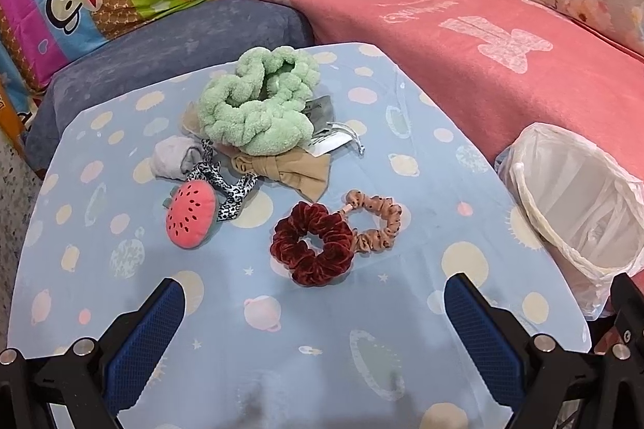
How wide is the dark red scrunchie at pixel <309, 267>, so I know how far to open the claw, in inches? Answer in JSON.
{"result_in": 2.8}

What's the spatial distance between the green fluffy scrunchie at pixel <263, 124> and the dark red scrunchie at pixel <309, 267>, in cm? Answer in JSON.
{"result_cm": 14.9}

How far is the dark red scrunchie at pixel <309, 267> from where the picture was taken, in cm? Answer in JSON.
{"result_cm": 28.2}

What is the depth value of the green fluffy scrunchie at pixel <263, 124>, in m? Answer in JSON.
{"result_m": 0.320}

